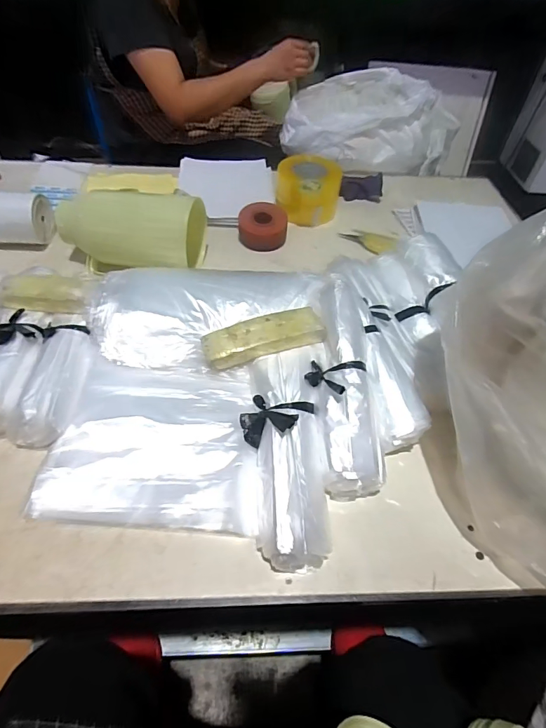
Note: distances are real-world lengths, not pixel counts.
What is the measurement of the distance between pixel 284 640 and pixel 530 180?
7.647 feet

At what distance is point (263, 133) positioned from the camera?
127.8 centimetres

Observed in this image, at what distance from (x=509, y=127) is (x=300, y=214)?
189.5 centimetres

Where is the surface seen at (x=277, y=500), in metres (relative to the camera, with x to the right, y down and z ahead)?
(0.005, 0.151, 0.474)

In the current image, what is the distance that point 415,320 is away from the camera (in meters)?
0.694

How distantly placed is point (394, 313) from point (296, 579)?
44.0cm

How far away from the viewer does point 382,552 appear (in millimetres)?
509

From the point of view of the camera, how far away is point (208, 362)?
610mm

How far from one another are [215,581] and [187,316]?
354 mm

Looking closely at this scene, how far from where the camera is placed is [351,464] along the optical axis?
1.661 feet

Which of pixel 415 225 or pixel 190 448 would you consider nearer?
pixel 190 448

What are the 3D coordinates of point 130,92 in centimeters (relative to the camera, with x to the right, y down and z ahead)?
(-40.2, -76.5, 120.5)

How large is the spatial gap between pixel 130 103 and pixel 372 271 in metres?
0.928

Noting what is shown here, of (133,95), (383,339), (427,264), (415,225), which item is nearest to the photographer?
(383,339)

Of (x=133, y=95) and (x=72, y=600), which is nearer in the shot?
(x=72, y=600)

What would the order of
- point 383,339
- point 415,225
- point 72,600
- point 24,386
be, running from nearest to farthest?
point 72,600
point 24,386
point 383,339
point 415,225

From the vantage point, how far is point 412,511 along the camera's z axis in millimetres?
551

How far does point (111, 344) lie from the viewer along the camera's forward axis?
1.996 ft

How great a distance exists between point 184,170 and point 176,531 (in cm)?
87.2

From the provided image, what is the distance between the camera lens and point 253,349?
0.598 meters

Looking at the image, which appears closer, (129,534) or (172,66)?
(129,534)

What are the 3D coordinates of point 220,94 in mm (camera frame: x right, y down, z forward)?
(-133, -680, 1079)

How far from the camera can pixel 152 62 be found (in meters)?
1.053
